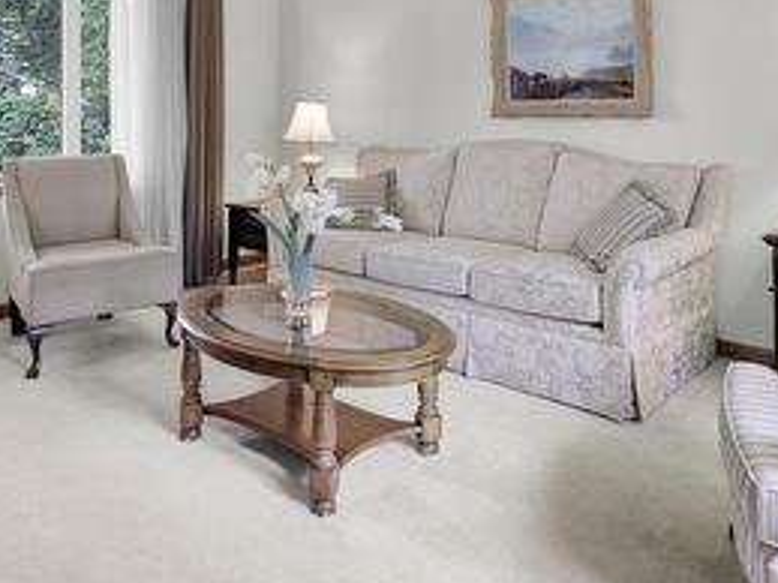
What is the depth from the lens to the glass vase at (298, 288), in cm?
272.9
